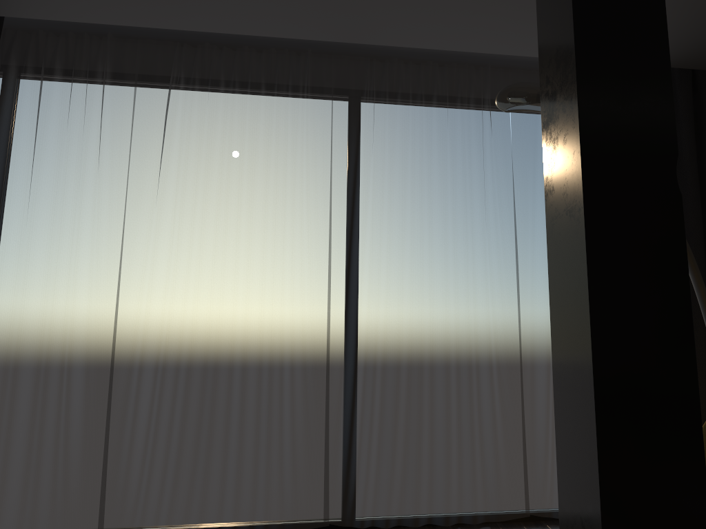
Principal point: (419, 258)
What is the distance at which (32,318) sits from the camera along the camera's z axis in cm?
309

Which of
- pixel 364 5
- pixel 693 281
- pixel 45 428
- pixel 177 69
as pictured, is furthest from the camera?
pixel 177 69

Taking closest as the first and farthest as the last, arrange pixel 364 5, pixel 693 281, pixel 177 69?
pixel 693 281 → pixel 364 5 → pixel 177 69

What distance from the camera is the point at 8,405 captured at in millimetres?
2980

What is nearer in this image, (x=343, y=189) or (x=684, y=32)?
(x=684, y=32)

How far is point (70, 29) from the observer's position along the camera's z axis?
11.0 feet

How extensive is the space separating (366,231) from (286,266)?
0.48m

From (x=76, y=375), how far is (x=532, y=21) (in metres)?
2.88

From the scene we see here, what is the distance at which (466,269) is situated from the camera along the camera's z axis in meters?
3.51

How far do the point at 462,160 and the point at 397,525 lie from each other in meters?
2.09

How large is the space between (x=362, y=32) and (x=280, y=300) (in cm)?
148

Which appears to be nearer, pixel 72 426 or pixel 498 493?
pixel 72 426

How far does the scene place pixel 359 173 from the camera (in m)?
3.53

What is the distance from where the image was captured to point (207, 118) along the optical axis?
340 cm

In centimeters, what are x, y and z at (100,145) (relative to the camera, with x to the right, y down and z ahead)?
(-172, -61, 328)

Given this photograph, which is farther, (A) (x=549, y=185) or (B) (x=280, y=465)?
(B) (x=280, y=465)

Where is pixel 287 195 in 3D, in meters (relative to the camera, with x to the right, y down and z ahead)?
(-0.75, -0.36, 3.45)

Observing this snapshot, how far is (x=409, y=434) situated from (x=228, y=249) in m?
1.42

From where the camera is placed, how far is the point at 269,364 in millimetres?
3234

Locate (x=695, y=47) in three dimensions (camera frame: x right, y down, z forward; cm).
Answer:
(146, -111, 321)

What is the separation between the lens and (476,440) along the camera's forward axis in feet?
11.0

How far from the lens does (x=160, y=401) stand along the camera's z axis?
3110mm

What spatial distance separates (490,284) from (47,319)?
7.79ft
